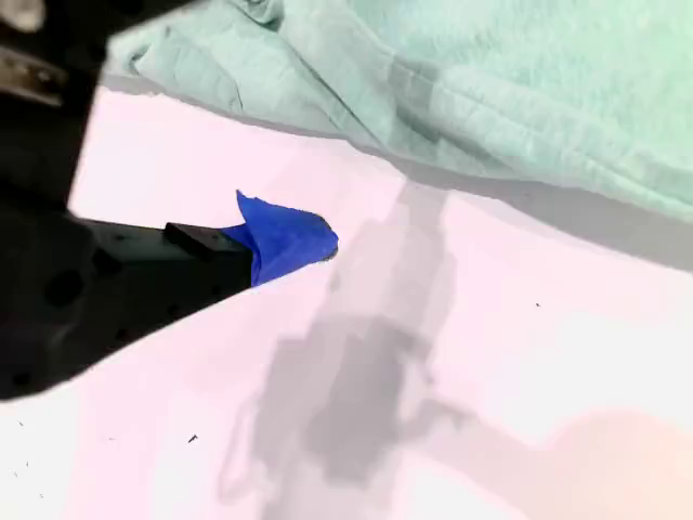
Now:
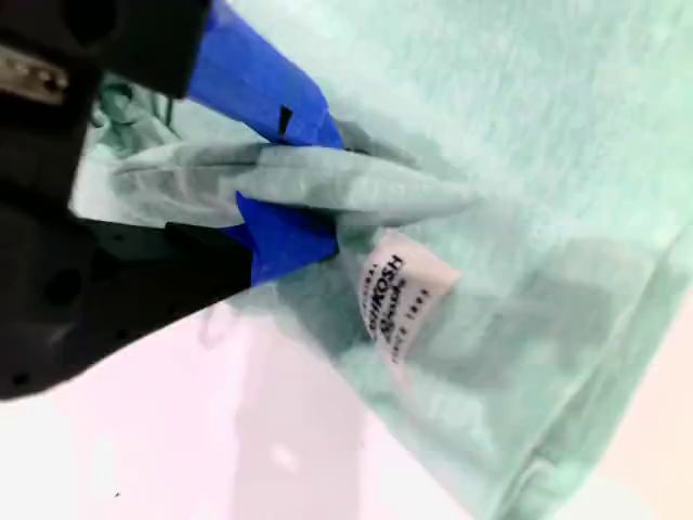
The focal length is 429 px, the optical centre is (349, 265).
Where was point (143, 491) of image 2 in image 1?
[179, 493]
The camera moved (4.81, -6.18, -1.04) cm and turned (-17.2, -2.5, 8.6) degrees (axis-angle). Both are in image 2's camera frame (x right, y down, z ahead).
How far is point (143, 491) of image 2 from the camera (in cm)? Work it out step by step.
Same point in image 1: (179, 493)
Lens distortion: small
With the camera's turn undone = (179, 493) rotated by (17.2, 2.5, -8.6) degrees = (240, 363)
Shift in y = 363 - 491 = -128 px
Pixels from centre = 363 - 265 = 98 px
Depth = (focal length × move down - pixels from centre × move ahead) / shift = (429 × (-6.18) - 98 × (-1.04)) / (-128) = (-2651.22 - (-101.92)) / (-128) = -2549.3 / (-128) = 19.9 cm
